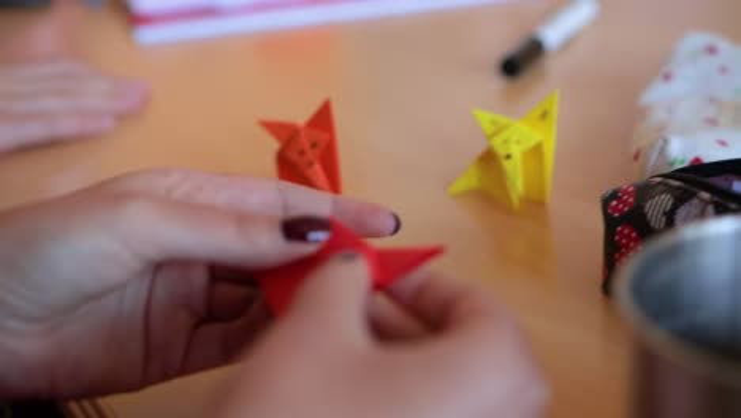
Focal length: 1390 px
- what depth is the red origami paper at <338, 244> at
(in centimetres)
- The camera is 40.9 centimetres from the red origami paper at <338, 244>.
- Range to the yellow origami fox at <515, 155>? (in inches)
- I'd estimate 19.2 inches.
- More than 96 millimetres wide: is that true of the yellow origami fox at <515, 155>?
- No
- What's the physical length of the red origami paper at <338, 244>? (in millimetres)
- It's 55 millimetres long.
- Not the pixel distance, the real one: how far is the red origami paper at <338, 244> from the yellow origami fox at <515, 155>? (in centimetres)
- I get 10.2 centimetres.
